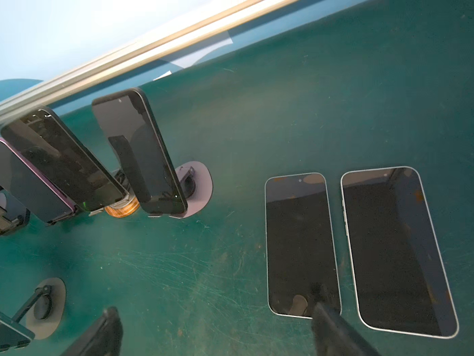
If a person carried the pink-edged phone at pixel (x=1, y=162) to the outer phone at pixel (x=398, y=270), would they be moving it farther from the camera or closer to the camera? Closer.
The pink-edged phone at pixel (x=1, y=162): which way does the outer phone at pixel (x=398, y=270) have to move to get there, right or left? Left.
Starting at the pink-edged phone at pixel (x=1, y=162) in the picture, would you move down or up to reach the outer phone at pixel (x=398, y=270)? Down.
